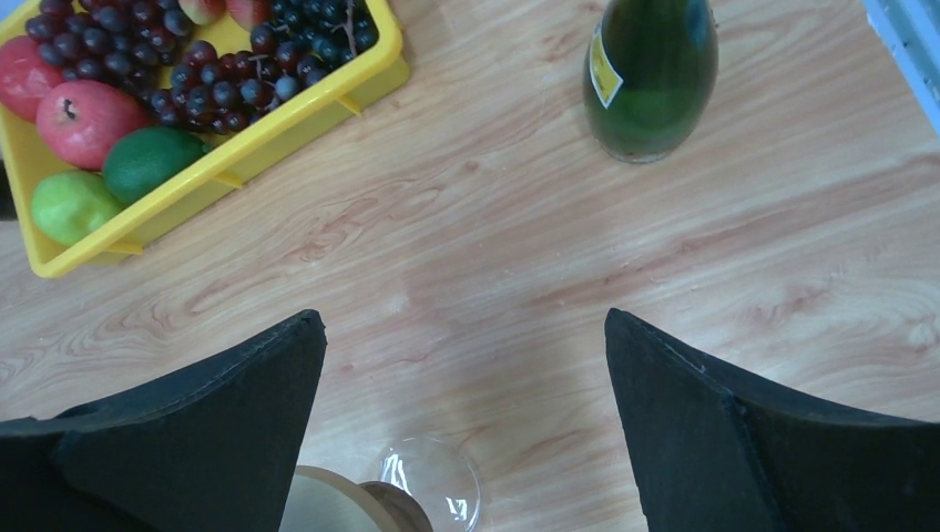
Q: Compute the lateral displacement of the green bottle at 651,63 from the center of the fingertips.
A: 3.4 in right
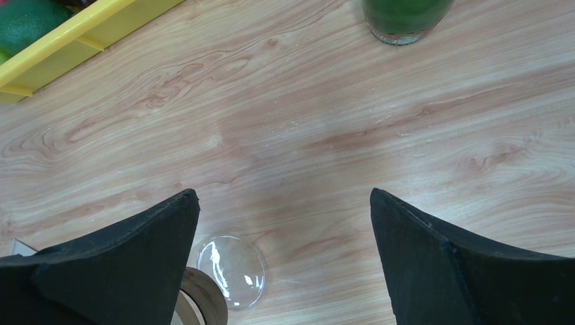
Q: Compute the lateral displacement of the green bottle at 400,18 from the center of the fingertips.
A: 3.3 in right
